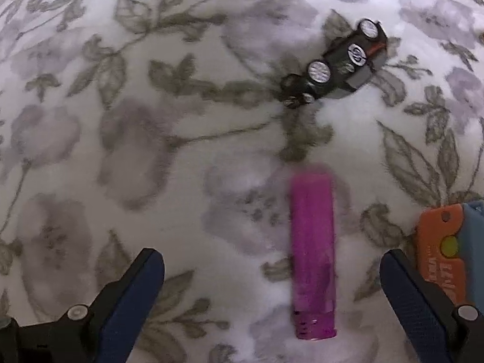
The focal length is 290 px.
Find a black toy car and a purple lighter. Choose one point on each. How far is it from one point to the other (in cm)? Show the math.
Black toy car: pixel (357, 56), depth ≈ 13.5 cm
Purple lighter: pixel (312, 211), depth ≈ 13.5 cm
Offset across the image ≈ 8.1 cm
Depth offset = 13.5 - 13.5 = 0.0 cm
Distance = √(offset across the image² + depth offset²) = √(8.1² + 0.0²) = 8.1 cm
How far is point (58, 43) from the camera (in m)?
0.166
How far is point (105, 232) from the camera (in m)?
0.136
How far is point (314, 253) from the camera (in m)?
0.130
